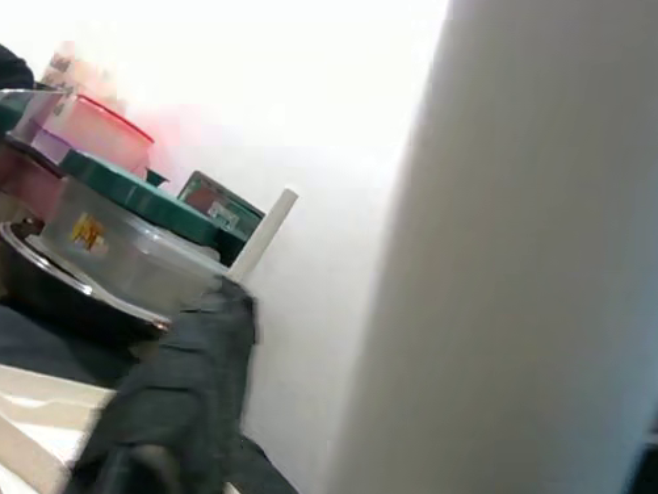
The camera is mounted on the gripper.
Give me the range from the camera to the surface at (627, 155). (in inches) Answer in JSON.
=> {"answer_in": 2.5}
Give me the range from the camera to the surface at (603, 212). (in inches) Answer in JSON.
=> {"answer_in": 2.6}
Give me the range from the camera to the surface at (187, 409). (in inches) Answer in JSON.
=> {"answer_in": 2.6}
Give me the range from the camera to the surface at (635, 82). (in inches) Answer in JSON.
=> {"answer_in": 2.5}
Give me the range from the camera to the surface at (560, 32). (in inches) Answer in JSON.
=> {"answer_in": 2.5}
